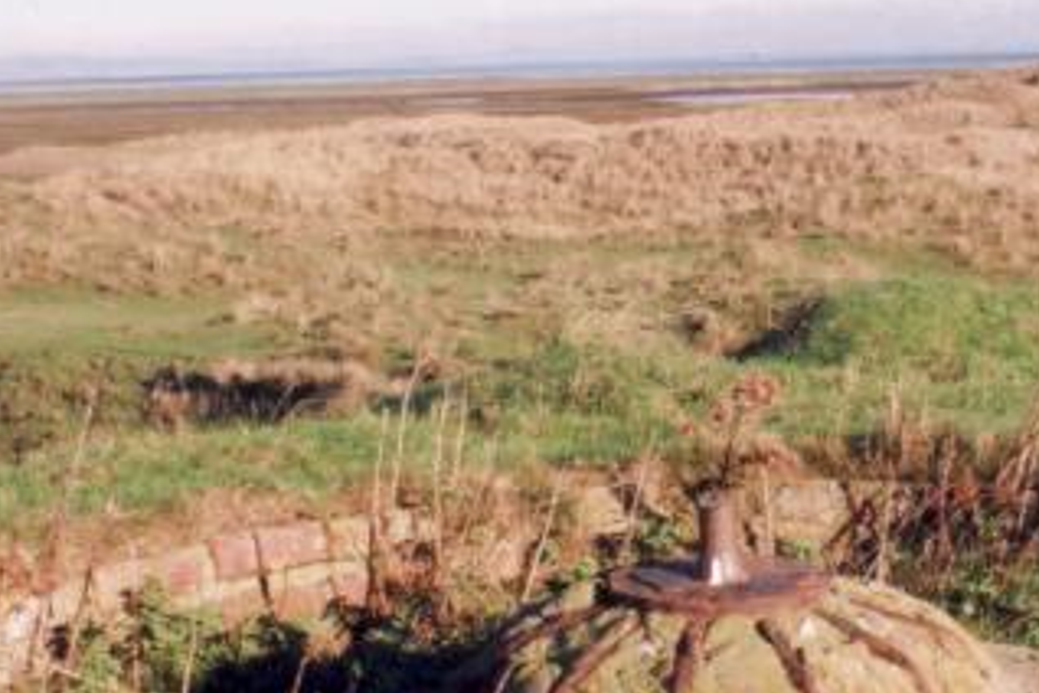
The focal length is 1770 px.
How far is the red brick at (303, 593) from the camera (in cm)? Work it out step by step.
Endpoints: (265, 590), (333, 590)
Actual size ≈ 23.8 cm
Size in the image = 333 - 265 = 68 px
Distance = focal length · actual size / size in the image = 1770 · 23.8 / 68 = 619.5 cm
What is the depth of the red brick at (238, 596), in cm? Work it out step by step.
Endpoints: (201, 606), (267, 595)
Actual size ≈ 23.2 cm
Size in the image = √((267 - 201)² + (606 - 595)²) = 67 px
Distance = focal length · actual size / size in the image = 1770 · 23.2 / 67 = 612.9 cm
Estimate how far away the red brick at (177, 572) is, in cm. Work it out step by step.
Endpoints: (147, 577), (219, 577)
Actual size ≈ 24.7 cm
Size in the image = 219 - 147 = 72 px
Distance = focal length · actual size / size in the image = 1770 · 24.7 / 72 = 607.2 cm
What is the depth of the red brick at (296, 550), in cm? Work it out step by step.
Endpoints: (254, 551), (329, 540)
Actual size ≈ 26.7 cm
Size in the image = √((329 - 254)² + (551 - 540)²) = 76 px
Distance = focal length · actual size / size in the image = 1770 · 26.7 / 76 = 621.8 cm
